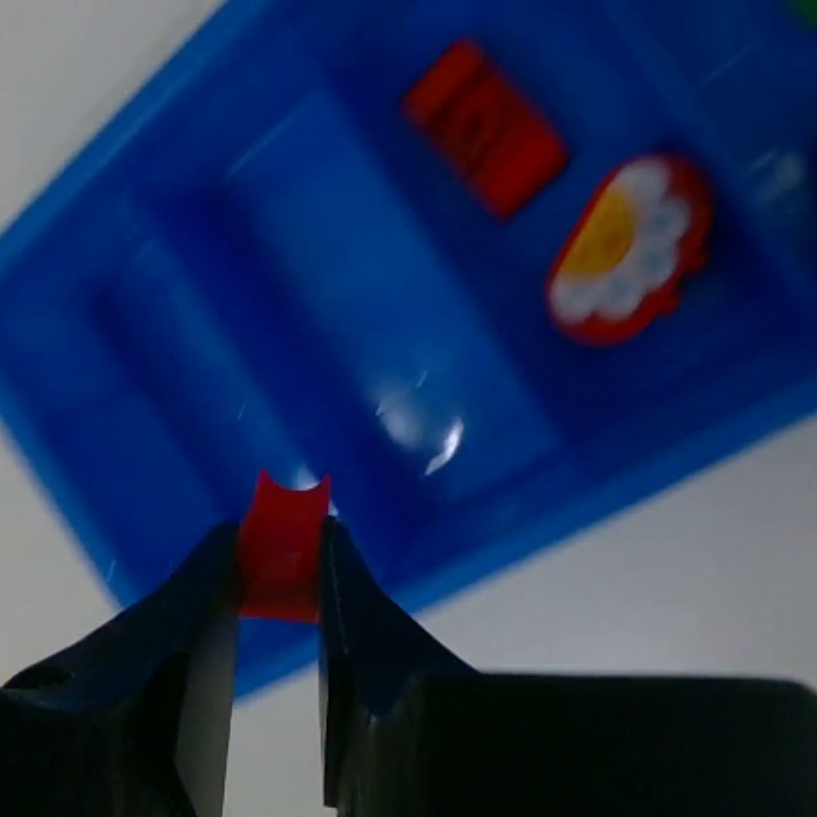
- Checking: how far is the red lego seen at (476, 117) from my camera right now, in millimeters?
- Its depth is about 276 millimeters.
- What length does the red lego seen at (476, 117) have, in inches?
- I'd say 2.4 inches.
